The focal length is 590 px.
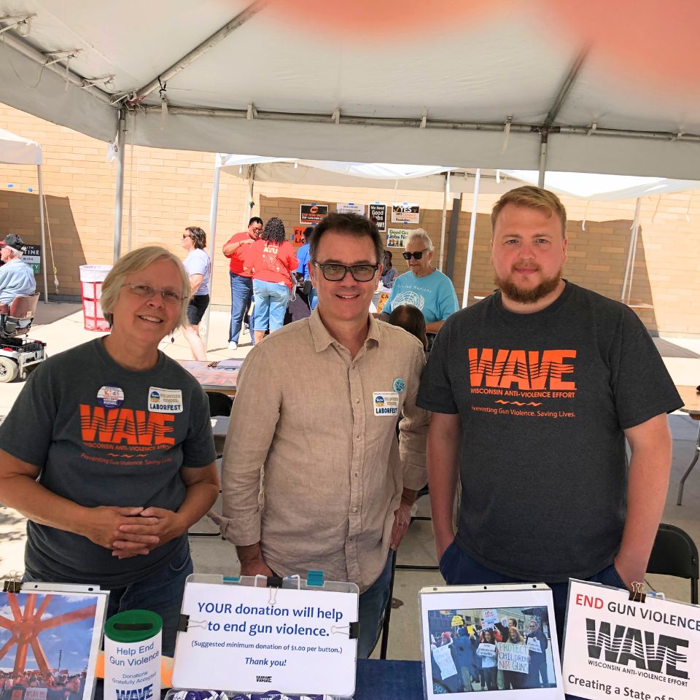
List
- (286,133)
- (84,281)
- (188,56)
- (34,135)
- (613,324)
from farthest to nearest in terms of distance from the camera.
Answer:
(34,135) > (84,281) > (286,133) > (188,56) > (613,324)

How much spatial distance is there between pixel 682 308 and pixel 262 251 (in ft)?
29.4

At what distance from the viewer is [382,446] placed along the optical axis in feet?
5.32

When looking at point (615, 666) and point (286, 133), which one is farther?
point (286, 133)

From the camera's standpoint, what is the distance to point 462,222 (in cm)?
1164

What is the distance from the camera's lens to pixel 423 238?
14.1 ft

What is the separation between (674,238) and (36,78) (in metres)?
11.7

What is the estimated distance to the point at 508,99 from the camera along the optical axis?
141 inches

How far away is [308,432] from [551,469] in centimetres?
63

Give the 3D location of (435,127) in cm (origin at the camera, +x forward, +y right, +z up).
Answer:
(387, 57, 147)

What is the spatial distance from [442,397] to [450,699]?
0.76m

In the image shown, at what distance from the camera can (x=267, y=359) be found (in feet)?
5.07

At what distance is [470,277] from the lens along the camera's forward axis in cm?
1186

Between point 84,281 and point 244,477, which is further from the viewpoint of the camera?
point 84,281

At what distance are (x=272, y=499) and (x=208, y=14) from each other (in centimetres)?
240

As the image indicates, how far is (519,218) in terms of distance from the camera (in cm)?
154

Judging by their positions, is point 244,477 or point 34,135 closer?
point 244,477

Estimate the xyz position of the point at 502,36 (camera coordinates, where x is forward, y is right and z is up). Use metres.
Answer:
(2.94, 0.77, 1.57)

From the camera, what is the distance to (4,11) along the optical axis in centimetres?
242

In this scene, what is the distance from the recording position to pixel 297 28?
2.88 m

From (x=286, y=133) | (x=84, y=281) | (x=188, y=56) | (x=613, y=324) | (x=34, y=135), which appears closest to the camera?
(x=613, y=324)

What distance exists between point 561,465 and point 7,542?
3.03 meters

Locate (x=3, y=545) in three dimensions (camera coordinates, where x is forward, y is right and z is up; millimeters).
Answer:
(3152, -1865, -1049)
